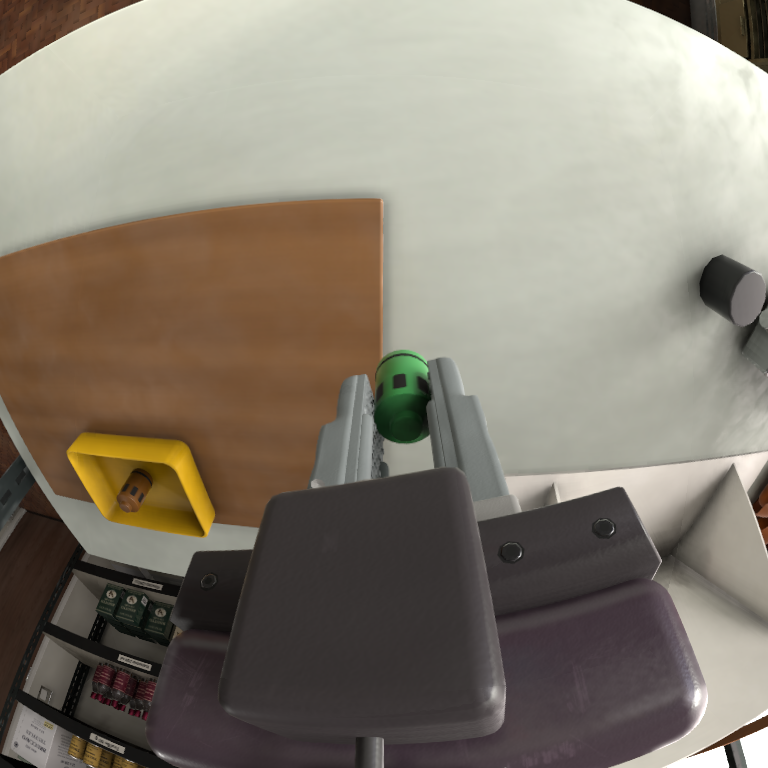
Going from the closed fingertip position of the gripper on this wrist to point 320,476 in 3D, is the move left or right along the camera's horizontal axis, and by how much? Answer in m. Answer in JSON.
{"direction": "left", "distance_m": 0.026}

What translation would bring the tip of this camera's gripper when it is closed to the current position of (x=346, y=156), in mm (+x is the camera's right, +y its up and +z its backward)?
(-29, 133, -37)

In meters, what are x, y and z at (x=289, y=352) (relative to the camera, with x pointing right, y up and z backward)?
(-0.062, 0.021, -0.253)

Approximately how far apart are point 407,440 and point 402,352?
0.134 ft

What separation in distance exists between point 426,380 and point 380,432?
2.7cm

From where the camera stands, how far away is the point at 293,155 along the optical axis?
0.638ft

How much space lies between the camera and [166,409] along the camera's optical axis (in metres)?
0.28

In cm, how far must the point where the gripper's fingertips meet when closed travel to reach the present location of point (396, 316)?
10.2

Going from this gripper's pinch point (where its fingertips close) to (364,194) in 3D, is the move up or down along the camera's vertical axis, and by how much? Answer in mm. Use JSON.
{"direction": "up", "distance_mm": 113}

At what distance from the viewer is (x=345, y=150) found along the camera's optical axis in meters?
0.19

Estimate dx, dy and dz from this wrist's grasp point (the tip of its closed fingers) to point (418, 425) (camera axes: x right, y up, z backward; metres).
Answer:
(0.004, -0.010, 0.019)

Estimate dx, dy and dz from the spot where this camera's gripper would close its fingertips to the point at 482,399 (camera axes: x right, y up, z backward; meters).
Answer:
(0.064, -0.007, -0.124)

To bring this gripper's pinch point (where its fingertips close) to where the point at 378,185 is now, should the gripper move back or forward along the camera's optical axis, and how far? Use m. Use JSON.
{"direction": "forward", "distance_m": 0.047}

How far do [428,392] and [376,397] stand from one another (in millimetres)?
20

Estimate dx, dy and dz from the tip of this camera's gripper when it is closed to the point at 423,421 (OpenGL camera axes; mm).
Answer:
(6, -9, 14)

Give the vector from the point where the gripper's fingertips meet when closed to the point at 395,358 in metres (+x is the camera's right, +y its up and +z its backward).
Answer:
(-0.003, 0.015, -0.005)

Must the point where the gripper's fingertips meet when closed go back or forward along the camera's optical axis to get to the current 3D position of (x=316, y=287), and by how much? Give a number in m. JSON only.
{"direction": "forward", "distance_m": 0.071}

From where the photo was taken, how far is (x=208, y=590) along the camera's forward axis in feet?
0.22

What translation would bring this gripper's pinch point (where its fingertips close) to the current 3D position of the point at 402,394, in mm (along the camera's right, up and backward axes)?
(-1, 1, 18)

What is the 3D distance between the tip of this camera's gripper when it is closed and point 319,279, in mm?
106
